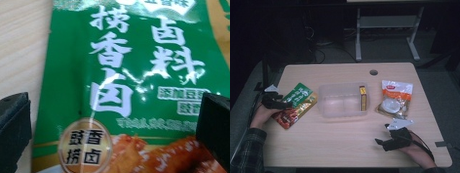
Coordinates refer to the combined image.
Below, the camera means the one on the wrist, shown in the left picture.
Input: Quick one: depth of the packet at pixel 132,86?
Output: 11.1 centimeters
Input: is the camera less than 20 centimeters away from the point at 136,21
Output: Yes
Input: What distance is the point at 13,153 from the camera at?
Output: 7.1 centimeters
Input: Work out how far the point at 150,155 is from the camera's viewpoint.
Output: 10.0 centimeters
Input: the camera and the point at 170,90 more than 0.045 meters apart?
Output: Yes
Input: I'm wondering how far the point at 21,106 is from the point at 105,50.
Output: 5.8 centimeters
